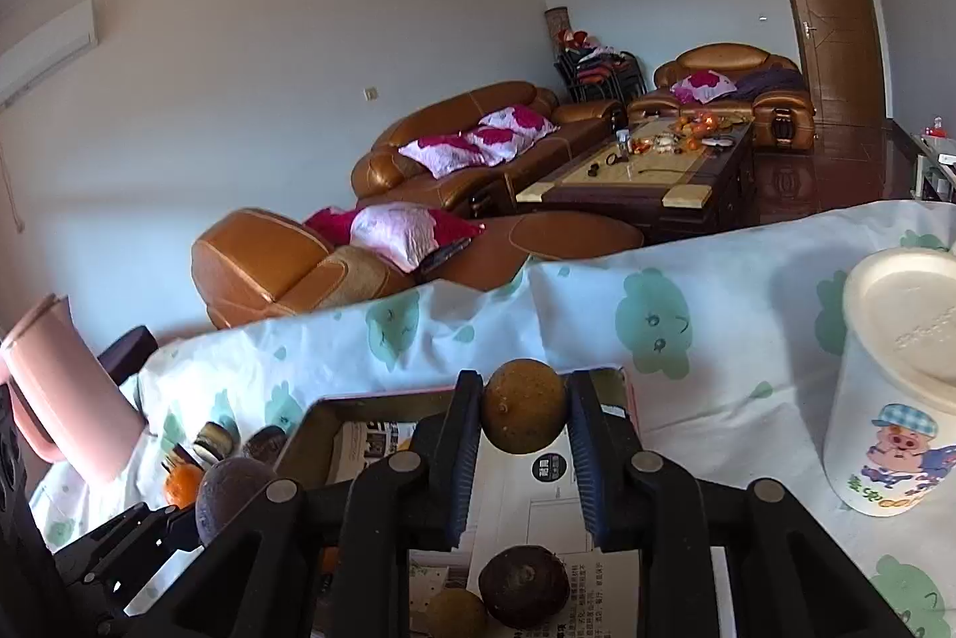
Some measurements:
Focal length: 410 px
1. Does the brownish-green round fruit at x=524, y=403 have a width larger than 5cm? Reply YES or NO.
NO
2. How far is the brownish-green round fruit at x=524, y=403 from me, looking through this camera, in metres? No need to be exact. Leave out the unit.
0.11
